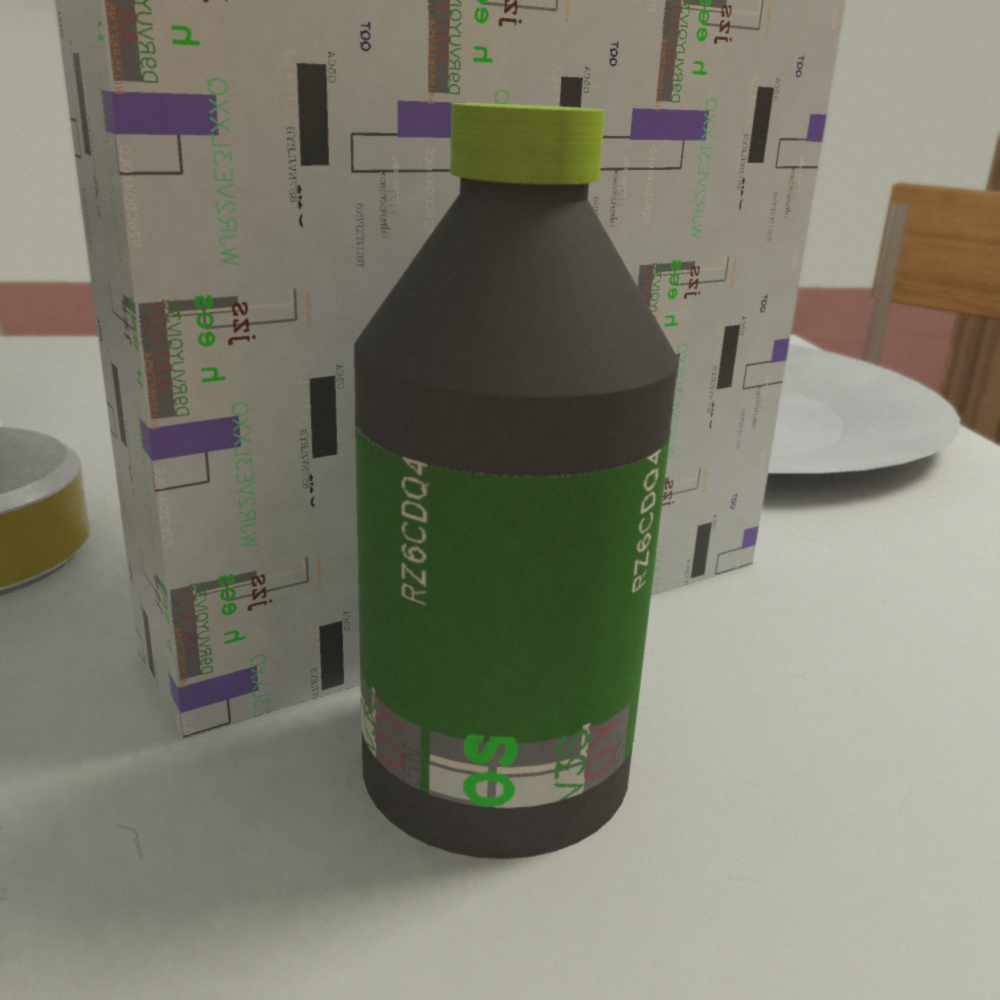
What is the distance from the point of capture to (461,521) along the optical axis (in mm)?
186

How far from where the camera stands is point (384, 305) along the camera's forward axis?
7.75 inches

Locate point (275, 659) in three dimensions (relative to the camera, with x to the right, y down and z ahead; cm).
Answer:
(-6.1, 4.3, 25.9)

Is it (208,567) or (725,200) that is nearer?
(208,567)

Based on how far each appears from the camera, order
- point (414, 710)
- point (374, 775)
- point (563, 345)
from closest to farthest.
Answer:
point (563, 345) → point (414, 710) → point (374, 775)

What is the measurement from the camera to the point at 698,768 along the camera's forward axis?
0.251 meters

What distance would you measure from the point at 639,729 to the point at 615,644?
0.068m

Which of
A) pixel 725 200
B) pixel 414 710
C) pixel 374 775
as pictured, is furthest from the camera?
pixel 725 200

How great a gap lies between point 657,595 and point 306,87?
0.664 feet

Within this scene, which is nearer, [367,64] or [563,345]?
[563,345]

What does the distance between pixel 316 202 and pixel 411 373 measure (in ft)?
0.212

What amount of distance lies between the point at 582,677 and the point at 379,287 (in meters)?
0.107

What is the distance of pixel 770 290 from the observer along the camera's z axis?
31.1 centimetres

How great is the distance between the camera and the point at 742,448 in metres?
0.332

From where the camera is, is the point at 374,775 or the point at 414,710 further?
the point at 374,775

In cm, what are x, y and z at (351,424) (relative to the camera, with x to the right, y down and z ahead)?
(-3.8, -1.9, 24.5)

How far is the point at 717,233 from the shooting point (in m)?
0.290

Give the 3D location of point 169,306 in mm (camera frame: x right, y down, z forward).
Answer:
(-73, -43, 210)

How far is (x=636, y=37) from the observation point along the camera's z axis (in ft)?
0.819

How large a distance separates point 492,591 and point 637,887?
78mm

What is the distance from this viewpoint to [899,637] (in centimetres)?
31.6

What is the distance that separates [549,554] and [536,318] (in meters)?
0.046

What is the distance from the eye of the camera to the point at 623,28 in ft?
0.809
